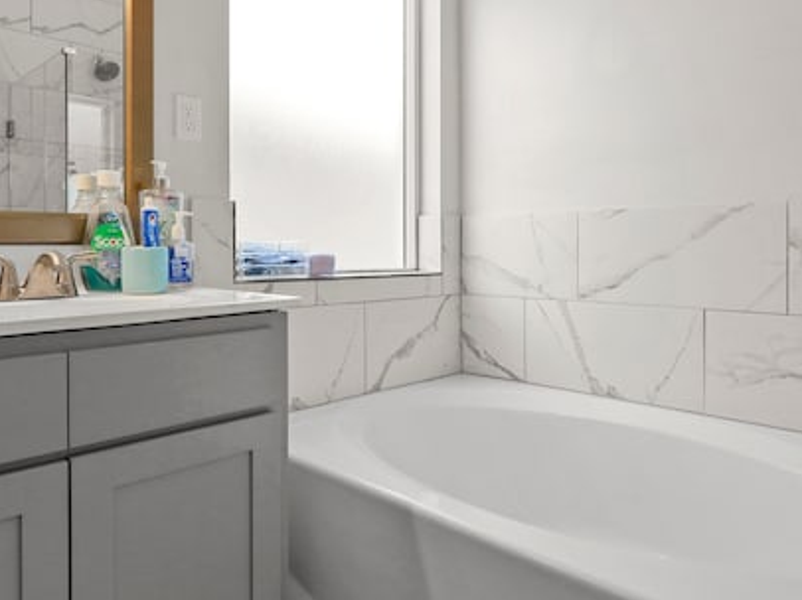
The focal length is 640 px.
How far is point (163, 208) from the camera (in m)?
1.414
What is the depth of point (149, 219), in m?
1.382
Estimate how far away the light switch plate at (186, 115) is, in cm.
156.2
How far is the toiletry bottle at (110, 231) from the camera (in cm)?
134.0
